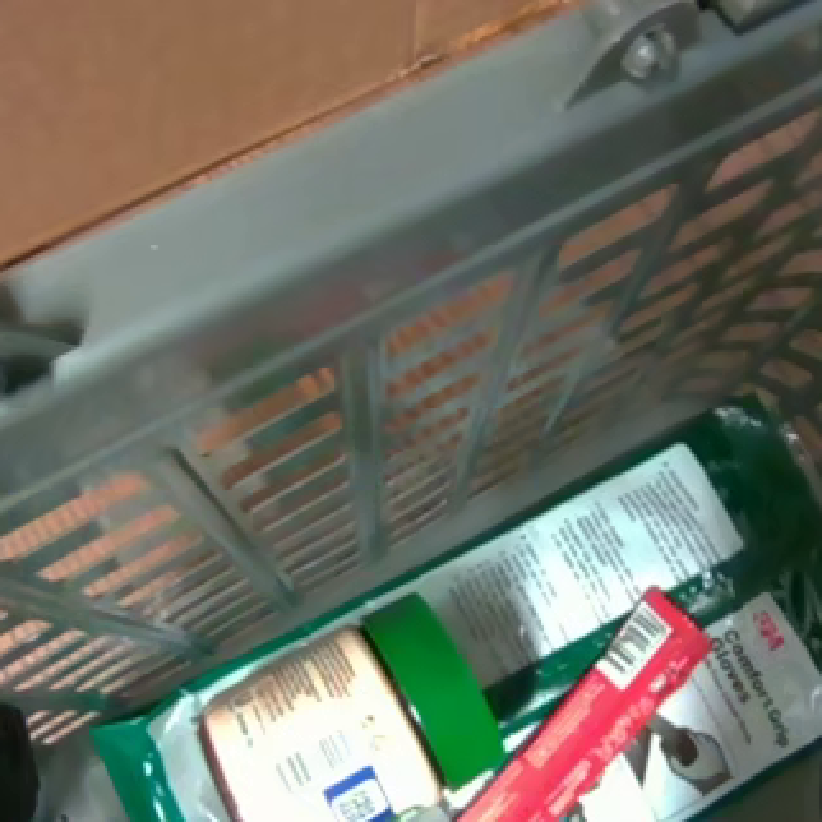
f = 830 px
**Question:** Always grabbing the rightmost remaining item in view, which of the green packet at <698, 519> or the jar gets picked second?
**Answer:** the jar

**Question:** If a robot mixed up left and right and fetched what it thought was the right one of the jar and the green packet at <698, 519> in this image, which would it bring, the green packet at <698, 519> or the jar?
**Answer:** the jar

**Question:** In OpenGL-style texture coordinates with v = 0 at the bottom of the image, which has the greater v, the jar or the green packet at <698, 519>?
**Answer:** the green packet

